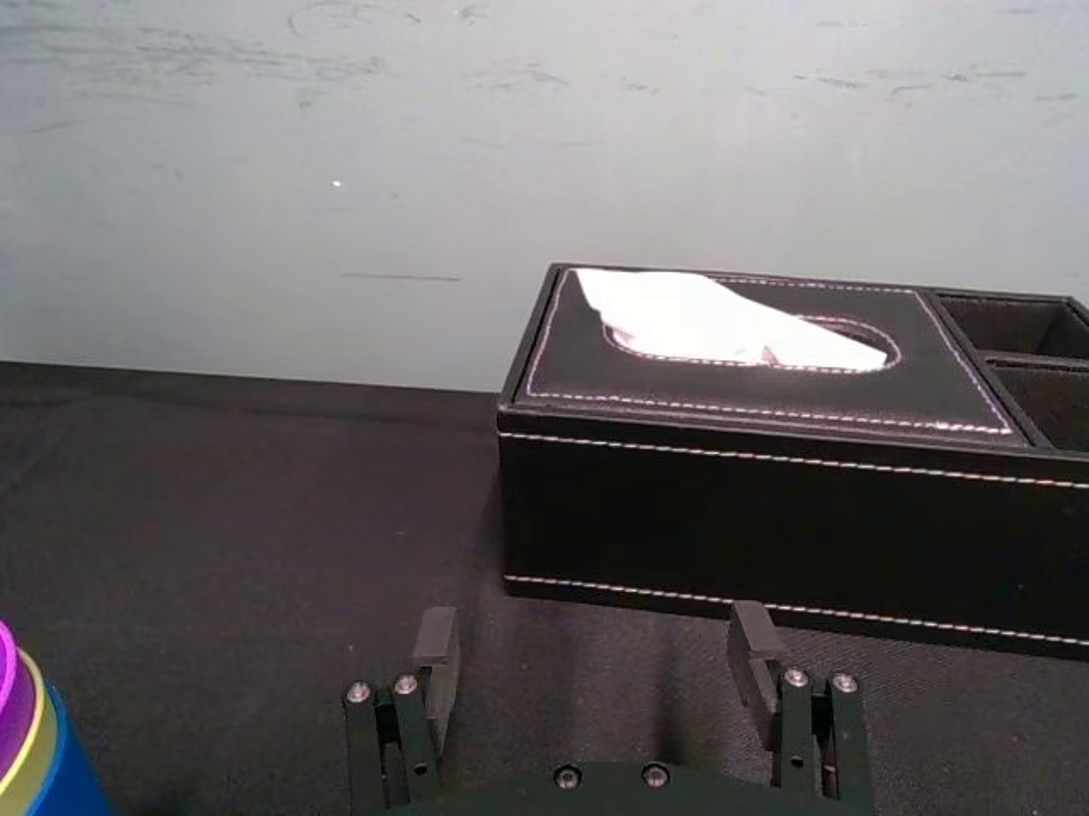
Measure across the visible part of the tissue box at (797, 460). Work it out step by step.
True size ~ 15.0 cm
Edge pixels: (786, 621), (811, 280)
Apparent size = sqrt((811 - 786)**2 + (621 - 280)**2) = 342 px
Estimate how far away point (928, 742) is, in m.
0.230
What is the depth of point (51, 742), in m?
0.141
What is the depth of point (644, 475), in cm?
23.2
